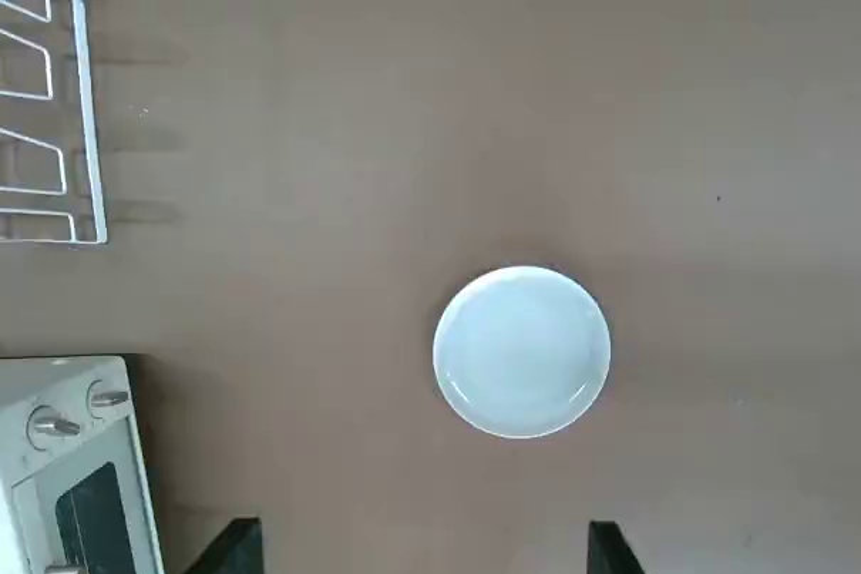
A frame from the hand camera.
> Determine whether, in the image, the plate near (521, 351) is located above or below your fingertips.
The plate near (521, 351) appears above the fingertips in the image.
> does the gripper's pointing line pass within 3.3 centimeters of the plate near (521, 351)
No
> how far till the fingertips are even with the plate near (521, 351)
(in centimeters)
Looks like 44.3 centimeters.
